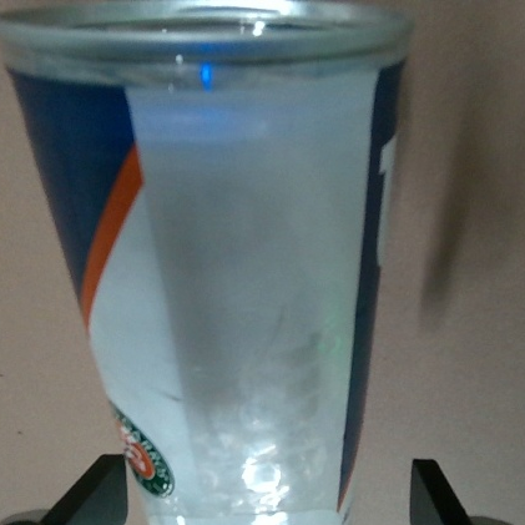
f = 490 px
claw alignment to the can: left 0.00m, up 0.09m
